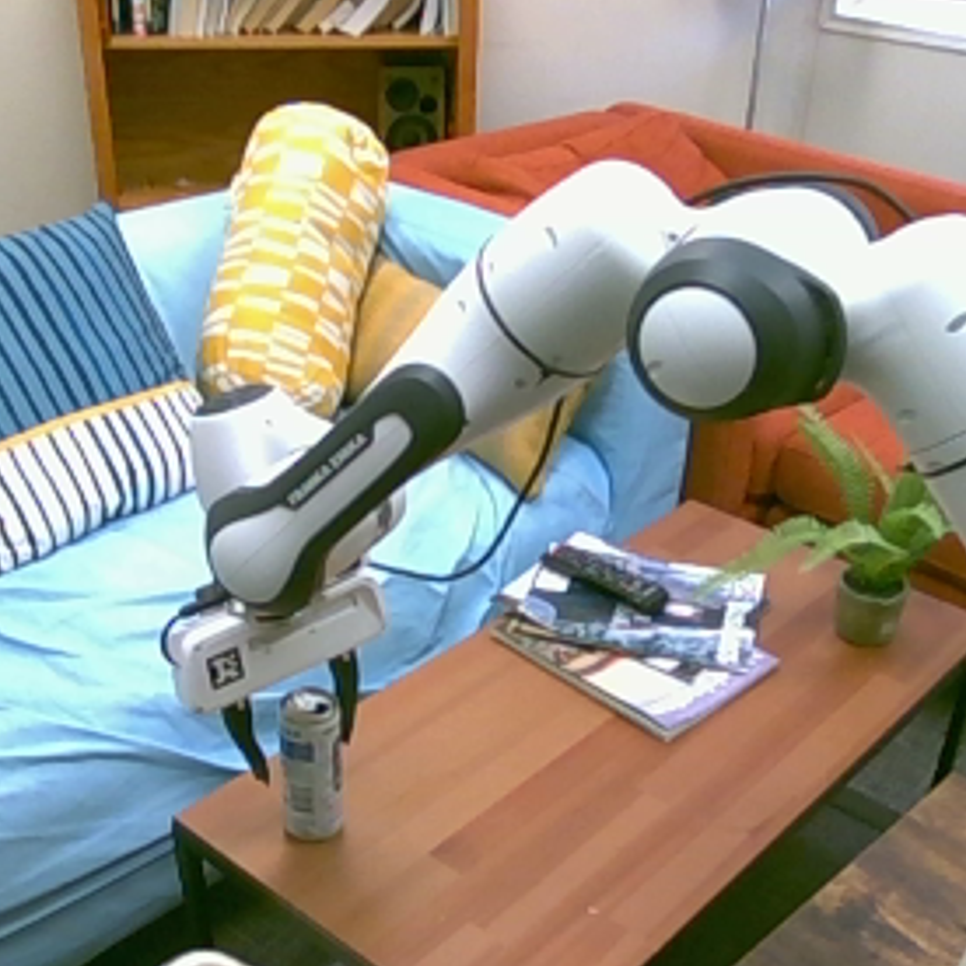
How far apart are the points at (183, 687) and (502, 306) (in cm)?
45.7
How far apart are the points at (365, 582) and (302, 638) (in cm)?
7.4
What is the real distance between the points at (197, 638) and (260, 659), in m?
0.066
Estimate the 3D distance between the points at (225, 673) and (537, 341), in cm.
44.0
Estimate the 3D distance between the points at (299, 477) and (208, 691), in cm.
27.9
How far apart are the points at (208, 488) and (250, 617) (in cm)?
12.2
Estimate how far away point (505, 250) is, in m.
0.873
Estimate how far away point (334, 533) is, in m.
0.968
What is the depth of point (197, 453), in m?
1.093
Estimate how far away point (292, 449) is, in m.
1.076
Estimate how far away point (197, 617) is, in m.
1.153
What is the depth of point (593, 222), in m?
0.826
